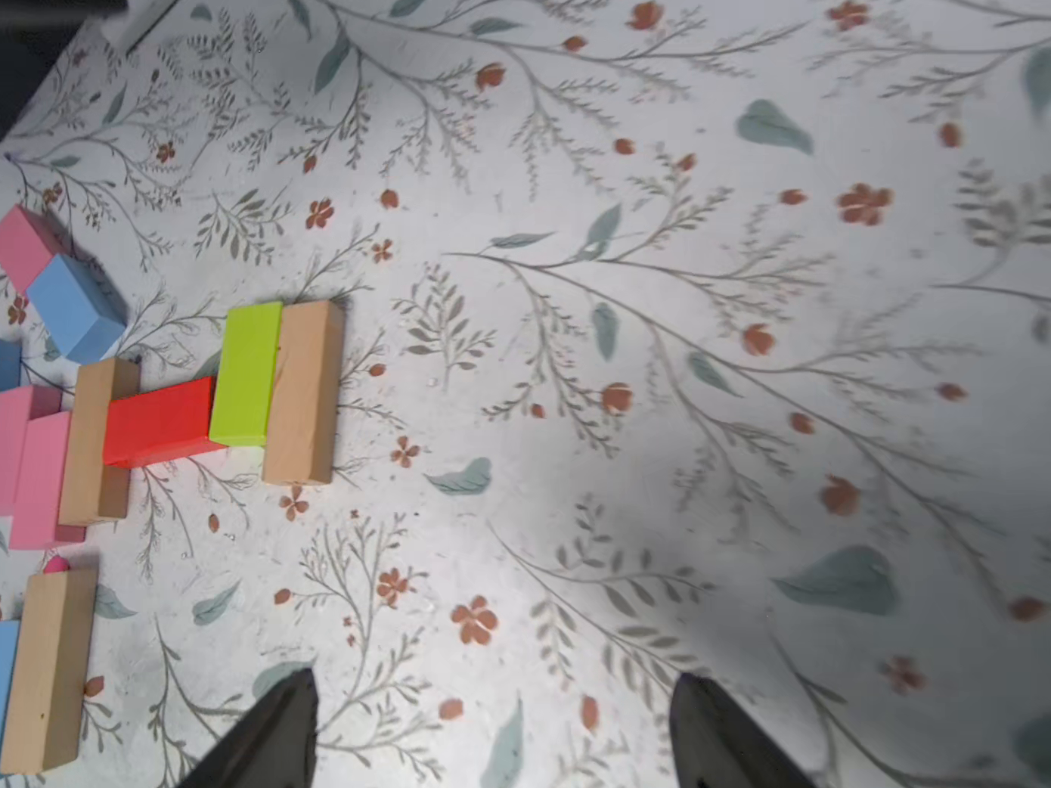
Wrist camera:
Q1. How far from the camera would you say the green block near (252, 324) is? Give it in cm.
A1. 23.2 cm.

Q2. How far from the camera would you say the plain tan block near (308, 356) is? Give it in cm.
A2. 21.8 cm.

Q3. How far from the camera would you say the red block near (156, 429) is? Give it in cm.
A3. 23.2 cm.

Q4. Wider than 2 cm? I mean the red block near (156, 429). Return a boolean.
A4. True

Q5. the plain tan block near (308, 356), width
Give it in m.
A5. 0.027 m.

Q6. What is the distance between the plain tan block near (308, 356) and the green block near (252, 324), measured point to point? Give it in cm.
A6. 3.6 cm.

